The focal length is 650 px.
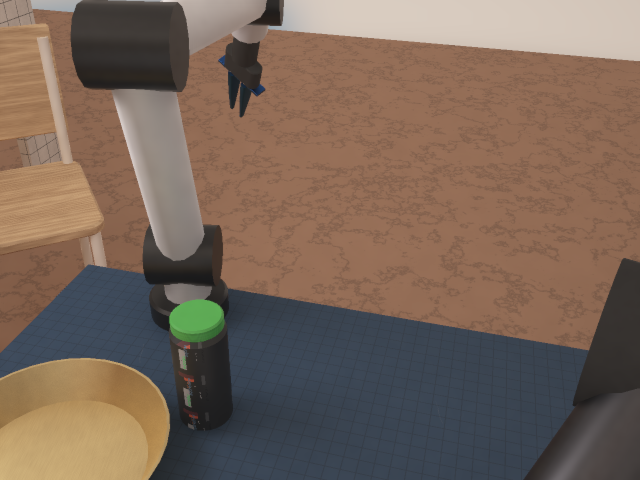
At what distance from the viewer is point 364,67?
166.02 inches

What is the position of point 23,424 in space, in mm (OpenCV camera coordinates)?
(-331, 206, 726)

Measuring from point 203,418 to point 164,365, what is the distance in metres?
0.13

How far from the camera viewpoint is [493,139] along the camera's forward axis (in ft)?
10.69

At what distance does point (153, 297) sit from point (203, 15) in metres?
0.38

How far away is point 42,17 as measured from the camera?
5155mm

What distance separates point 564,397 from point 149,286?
1.918ft

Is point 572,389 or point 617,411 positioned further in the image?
point 572,389

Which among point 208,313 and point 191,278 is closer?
point 208,313

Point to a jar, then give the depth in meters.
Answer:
(201, 364), 0.669 meters

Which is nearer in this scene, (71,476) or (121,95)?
(121,95)

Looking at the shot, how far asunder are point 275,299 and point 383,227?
5.286 ft

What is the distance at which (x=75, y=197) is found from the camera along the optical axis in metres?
1.72

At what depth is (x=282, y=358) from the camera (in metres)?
0.83

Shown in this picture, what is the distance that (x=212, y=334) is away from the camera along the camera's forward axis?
65.9 centimetres

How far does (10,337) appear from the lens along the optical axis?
1.93m

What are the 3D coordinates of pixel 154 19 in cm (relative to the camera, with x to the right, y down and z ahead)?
(-14.7, -19.6, 57.6)

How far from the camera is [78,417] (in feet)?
2.41
